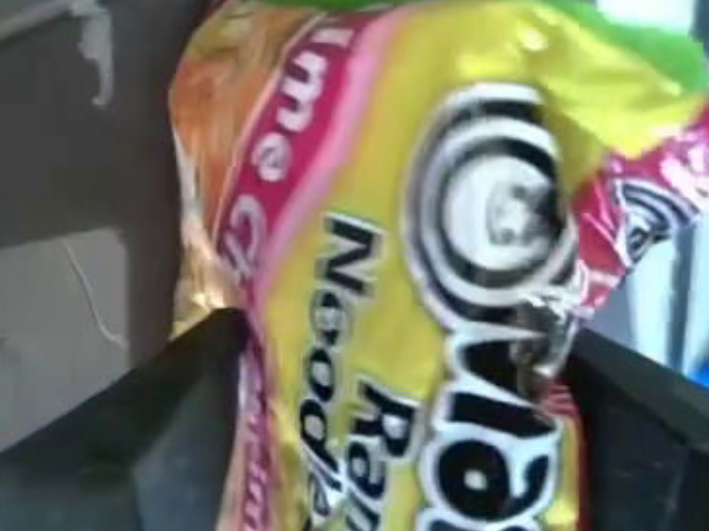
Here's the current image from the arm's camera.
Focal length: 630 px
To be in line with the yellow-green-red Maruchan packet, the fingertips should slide 0.7 centimetres to the right.
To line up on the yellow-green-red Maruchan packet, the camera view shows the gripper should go up.
